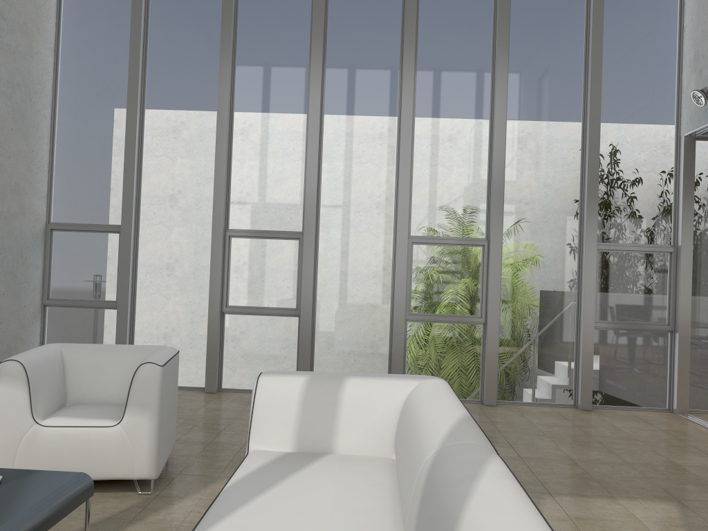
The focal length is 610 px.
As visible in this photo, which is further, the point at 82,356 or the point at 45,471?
the point at 82,356

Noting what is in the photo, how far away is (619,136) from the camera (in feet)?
19.9

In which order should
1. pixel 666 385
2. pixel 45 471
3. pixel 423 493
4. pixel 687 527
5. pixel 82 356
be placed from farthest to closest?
pixel 666 385 → pixel 82 356 → pixel 687 527 → pixel 45 471 → pixel 423 493

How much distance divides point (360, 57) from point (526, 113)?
1752 millimetres

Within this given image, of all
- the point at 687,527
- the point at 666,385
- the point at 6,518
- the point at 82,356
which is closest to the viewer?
the point at 6,518

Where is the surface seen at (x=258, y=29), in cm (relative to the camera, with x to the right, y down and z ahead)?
(-97, -239, 621)

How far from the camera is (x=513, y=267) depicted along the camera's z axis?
608cm

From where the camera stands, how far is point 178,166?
621 cm

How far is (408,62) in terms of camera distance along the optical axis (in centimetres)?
604

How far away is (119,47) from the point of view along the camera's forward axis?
6.26m

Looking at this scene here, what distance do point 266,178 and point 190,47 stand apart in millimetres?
1549

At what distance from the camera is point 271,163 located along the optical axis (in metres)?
6.18

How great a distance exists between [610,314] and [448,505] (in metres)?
5.19

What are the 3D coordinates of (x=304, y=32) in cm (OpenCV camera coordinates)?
(-50, -236, 620)

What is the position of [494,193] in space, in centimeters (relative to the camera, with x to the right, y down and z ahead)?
(137, -71, 599)

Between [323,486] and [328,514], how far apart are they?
27cm

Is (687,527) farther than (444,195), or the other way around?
(444,195)

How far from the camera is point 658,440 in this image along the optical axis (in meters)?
4.84

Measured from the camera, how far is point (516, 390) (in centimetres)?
605

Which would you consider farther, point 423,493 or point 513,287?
point 513,287

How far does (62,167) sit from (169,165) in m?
1.10

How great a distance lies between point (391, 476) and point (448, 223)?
3.90 meters

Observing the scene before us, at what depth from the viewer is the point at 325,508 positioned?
2.10 meters
